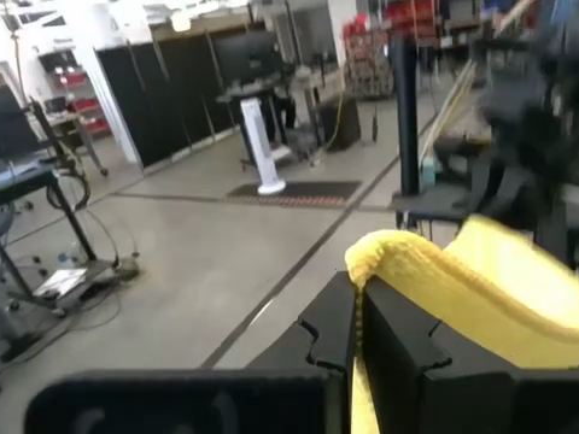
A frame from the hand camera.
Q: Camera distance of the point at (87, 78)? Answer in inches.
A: 230.0 in
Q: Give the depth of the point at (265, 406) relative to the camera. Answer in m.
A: 0.036 m
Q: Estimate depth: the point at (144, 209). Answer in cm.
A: 458.9 cm
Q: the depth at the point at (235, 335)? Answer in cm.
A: 228.5 cm
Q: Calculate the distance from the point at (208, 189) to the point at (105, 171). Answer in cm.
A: 252.0 cm
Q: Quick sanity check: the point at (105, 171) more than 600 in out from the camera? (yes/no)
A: No
